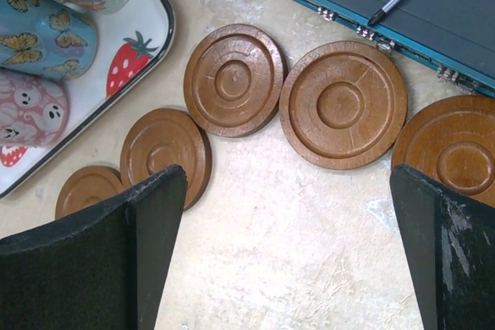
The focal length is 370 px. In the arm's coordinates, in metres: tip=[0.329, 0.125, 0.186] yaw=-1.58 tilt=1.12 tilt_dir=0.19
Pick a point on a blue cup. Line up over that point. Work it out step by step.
Blue cup: pixel (7, 29)
Spot straight below the gripper: (371, 185)
Gap right in the image ≈ -0.307 m
Gap up in the image ≈ 0.146 m
Image right, in the arm's axes = (cos(yaw), sin(yaw)) = (cos(-1.58), sin(-1.58)) = (-0.009, -1.000)
Image up, in the arm's axes = (-sin(yaw), cos(yaw)) = (1.000, -0.009)
Move = gap right · image right + gap up · image up = -0.307 · (-0.009, -1.000) + 0.146 · (1.000, -0.009) = (0.149, 0.306) m
New position = tip + move = (0.329, 0.125) + (0.149, 0.306) = (0.478, 0.431) m
Distance to move = √(0.149² + 0.306²) = 0.340 m
Lined up before moving (within 0.02 m)? 0.340 ≥ 0.02, so no
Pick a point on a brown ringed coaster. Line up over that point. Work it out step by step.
Brown ringed coaster: pixel (343, 96)
Spot straight below the gripper: (371, 185)
Gap right in the image ≈ -0.018 m
Gap up in the image ≈ 0.075 m
Image right, in the arm's axes = (cos(yaw), sin(yaw)) = (cos(-1.58), sin(-1.58)) = (-0.009, -1.000)
Image up, in the arm's axes = (-sin(yaw), cos(yaw)) = (1.000, -0.009)
Move = gap right · image right + gap up · image up = -0.018 · (-0.009, -1.000) + 0.075 · (1.000, -0.009) = (0.075, 0.017) m
New position = tip + move = (0.329, 0.125) + (0.075, 0.017) = (0.404, 0.142) m
Distance to move = √(0.075² + 0.017²) = 0.077 m
Lined up before moving (within 0.02 m)? 0.077 ≥ 0.02, so no
